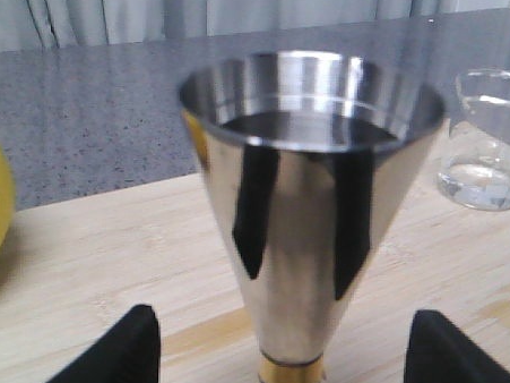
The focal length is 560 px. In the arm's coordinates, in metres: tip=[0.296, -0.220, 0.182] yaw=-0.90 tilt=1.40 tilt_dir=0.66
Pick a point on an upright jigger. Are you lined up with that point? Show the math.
Upright jigger: pixel (304, 245)
Where the gripper would land, going straight down: (283, 364)
Error right in the image ≈ -0.001 m
Error up in the image ≈ -0.014 m (measured parallel to the ground, though from here the point appears above the landing spot)
Image right, in the arm's axes = (cos(yaw), sin(yaw)) = (cos(-0.90), sin(-0.90)) = (0.622, -0.783)
Image up, in the arm's axes = (-sin(yaw), cos(yaw)) = (0.783, 0.622)
Move = error right * image right + error up * image up = -0.001 * (0.622, -0.783) + (-0.014) * (0.783, 0.622) = (-0.012, -0.008) m
New position = tip + move = (0.296, -0.220) + (-0.012, -0.008) = (0.284, -0.228) m
Distance to move = sqrt((-0.012)^2 + (-0.008)^2) = 0.014 m
Lined up (within 0.02 m)? 0.014 < 0.02, so yes
